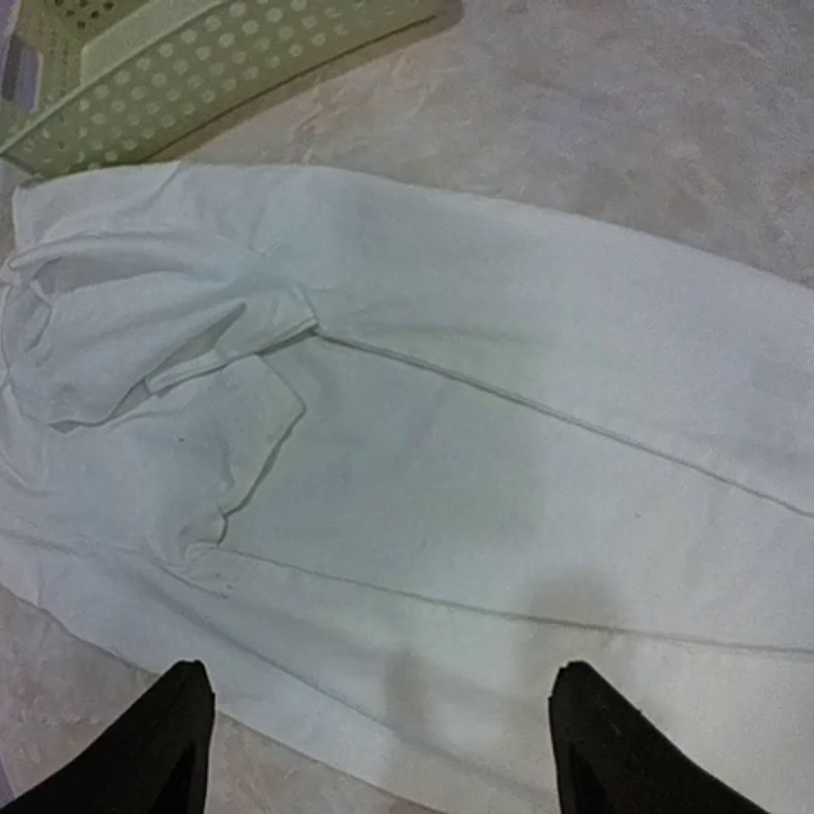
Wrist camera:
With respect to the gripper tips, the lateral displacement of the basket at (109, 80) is 149mm to the left.
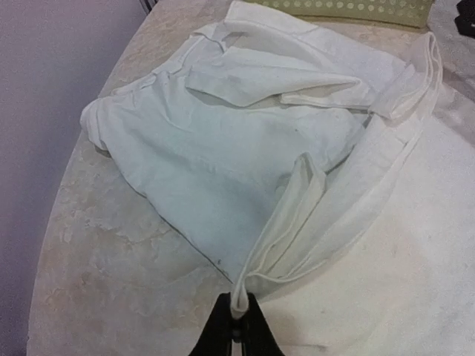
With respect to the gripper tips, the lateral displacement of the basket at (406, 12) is 233mm to the right.
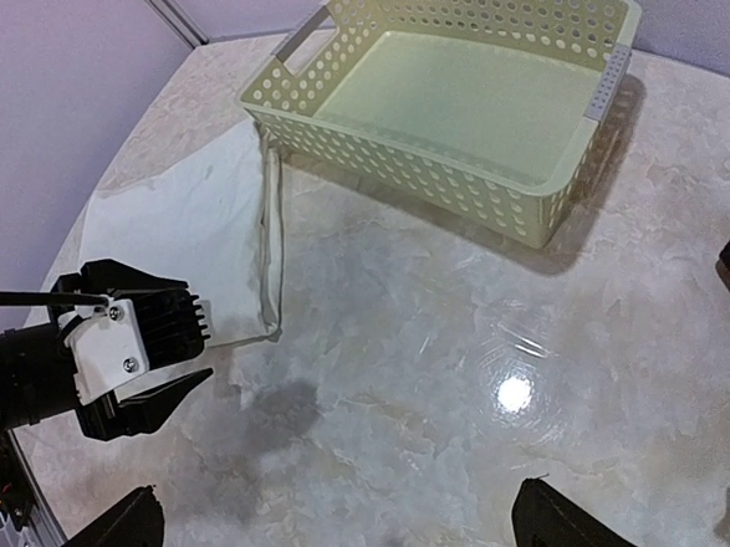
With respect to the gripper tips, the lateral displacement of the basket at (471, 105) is 120mm to the right.
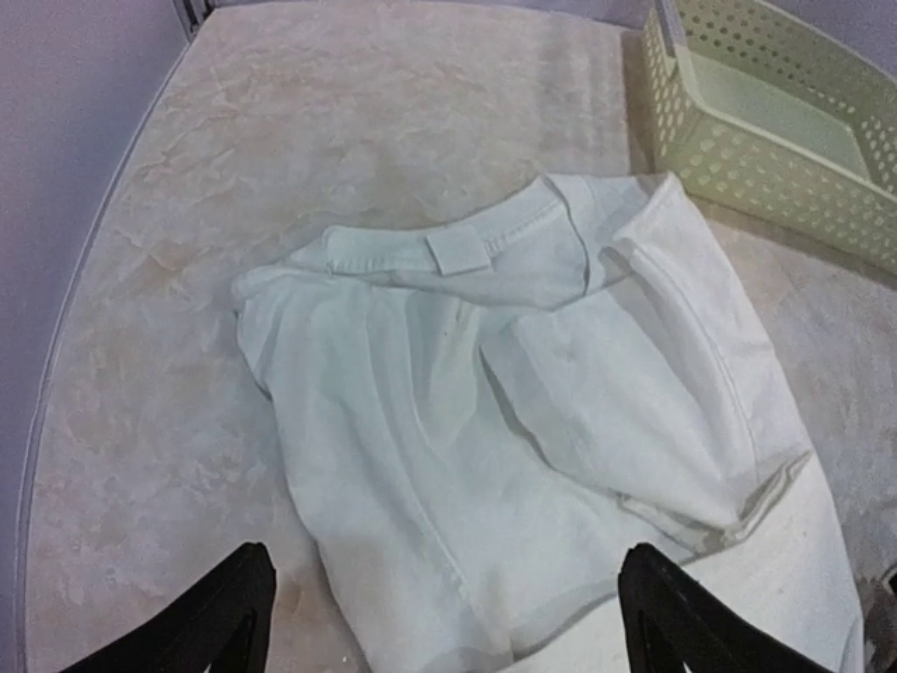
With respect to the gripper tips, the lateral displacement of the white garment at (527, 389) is 40mm to the right.
